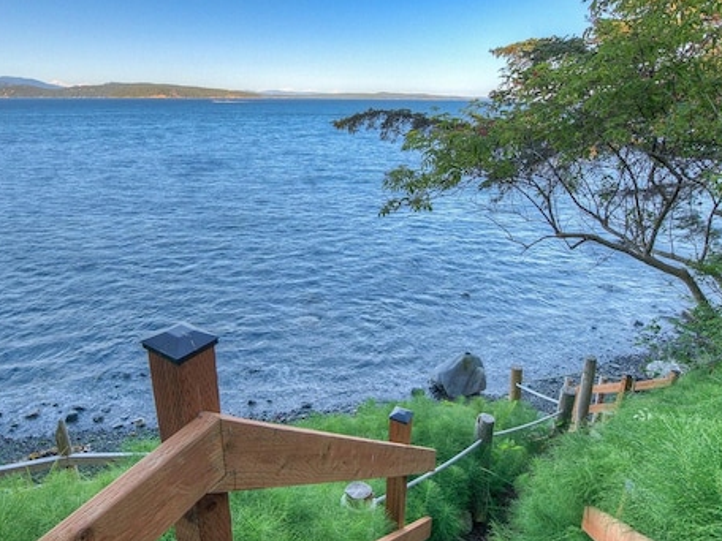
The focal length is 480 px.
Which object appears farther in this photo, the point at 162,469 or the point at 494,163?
the point at 494,163

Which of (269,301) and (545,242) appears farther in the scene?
(545,242)

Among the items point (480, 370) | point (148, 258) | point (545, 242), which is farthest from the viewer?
point (545, 242)

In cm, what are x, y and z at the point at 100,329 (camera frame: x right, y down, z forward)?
(-768, 175, 1375)

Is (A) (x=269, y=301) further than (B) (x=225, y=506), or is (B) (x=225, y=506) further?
(A) (x=269, y=301)

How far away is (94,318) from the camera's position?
47.3ft

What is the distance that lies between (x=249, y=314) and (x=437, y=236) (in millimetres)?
12259

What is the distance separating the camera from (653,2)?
6.05 m

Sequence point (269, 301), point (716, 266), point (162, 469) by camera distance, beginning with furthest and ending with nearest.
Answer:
point (269, 301), point (716, 266), point (162, 469)

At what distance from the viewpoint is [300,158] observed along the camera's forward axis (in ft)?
176

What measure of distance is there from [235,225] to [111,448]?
56.0 feet

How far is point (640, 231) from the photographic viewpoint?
7.90m

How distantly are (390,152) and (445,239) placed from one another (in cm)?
4234

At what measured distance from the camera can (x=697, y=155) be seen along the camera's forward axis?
5.92 meters

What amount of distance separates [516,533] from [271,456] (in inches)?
109

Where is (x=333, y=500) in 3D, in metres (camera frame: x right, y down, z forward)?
(-0.20, 1.59, 3.31)

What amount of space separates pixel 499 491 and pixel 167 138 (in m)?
77.7

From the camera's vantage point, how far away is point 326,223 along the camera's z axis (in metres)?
26.4

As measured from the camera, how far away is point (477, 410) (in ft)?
24.9

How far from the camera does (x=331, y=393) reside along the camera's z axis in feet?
38.3

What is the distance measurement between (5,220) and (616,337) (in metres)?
28.4

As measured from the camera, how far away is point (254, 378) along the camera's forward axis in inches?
477

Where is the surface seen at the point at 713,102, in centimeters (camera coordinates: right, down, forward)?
(385, -185, 555)
